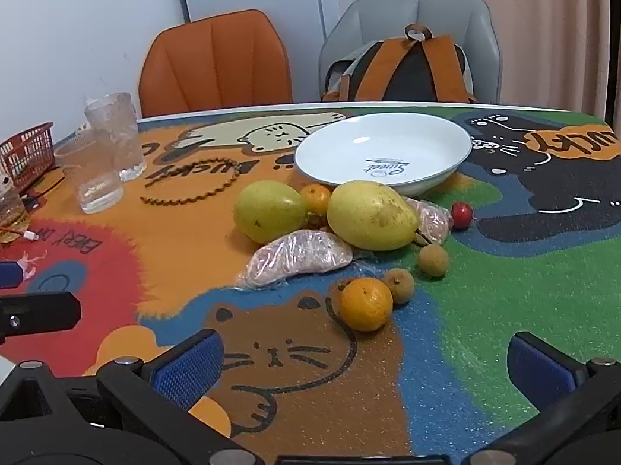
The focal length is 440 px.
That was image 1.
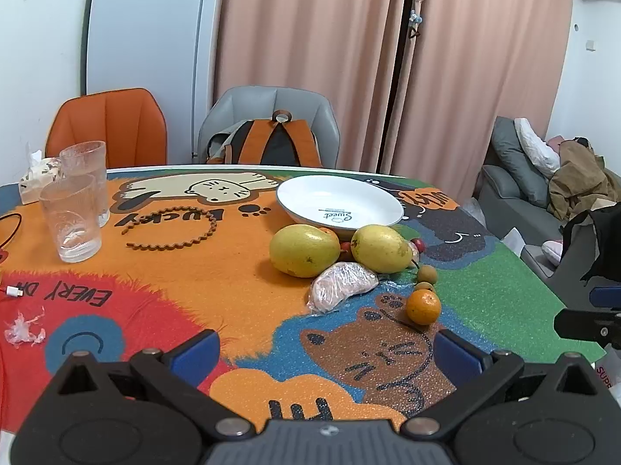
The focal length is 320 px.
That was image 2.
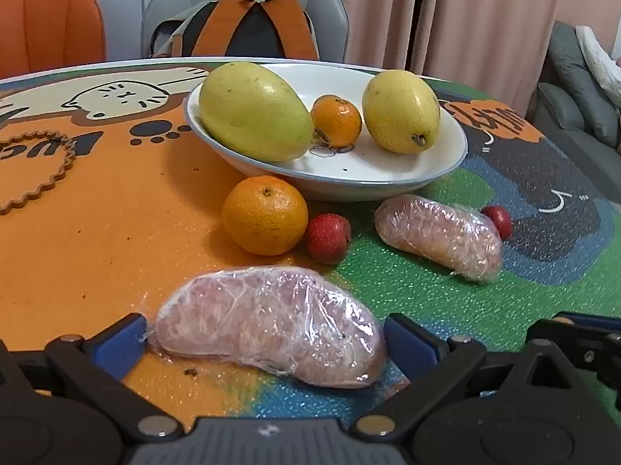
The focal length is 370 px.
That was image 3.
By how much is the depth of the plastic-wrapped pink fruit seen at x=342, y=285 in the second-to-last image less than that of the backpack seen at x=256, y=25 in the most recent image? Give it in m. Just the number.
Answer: 0.322
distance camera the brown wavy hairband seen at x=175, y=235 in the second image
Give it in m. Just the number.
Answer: 0.431
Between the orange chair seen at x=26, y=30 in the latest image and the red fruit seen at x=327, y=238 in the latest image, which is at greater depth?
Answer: orange chair
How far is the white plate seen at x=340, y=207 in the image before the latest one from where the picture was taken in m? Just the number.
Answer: 0.564
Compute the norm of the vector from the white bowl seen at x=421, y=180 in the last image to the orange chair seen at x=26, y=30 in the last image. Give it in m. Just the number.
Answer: 1.104
